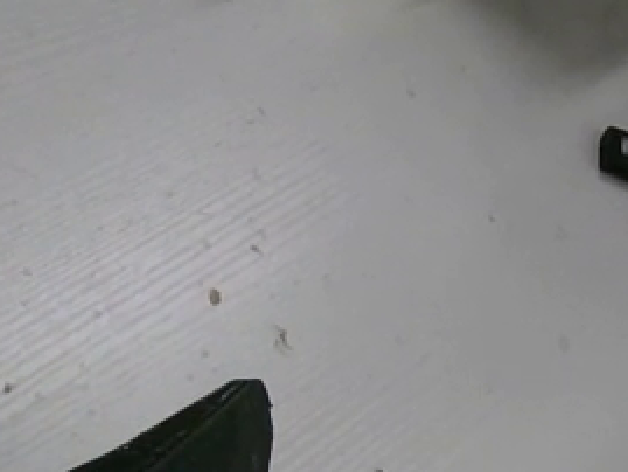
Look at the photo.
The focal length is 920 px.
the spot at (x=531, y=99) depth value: 417 millimetres
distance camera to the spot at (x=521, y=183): 395 millimetres
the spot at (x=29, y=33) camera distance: 344 millimetres
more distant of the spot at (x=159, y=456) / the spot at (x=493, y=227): the spot at (x=493, y=227)
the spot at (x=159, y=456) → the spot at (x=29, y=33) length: 264 millimetres
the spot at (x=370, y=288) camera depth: 349 millimetres
